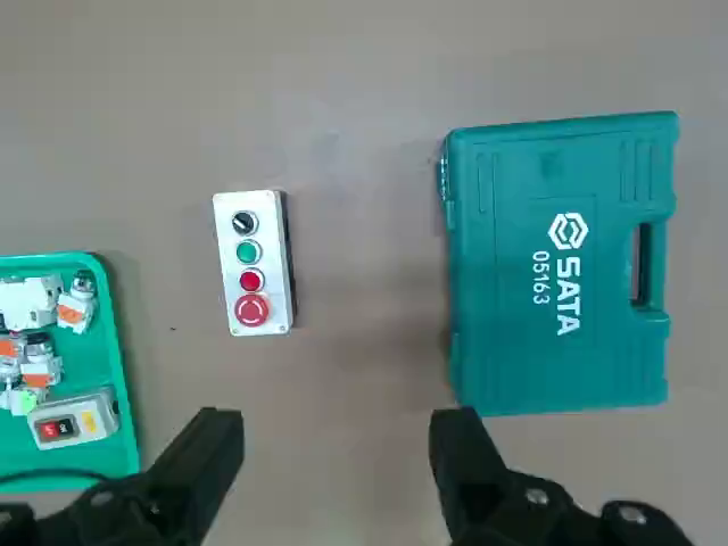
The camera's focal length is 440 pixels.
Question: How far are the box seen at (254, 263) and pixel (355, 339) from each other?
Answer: That's roughly 17.6 cm.

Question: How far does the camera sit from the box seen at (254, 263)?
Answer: 50.7 cm from the camera.

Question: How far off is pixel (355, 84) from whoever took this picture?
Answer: Depth: 53.5 cm.

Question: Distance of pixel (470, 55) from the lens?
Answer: Approximately 52.6 cm.

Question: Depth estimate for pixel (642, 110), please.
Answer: Somewhere near 53.4 cm.

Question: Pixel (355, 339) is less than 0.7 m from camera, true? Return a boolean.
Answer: True

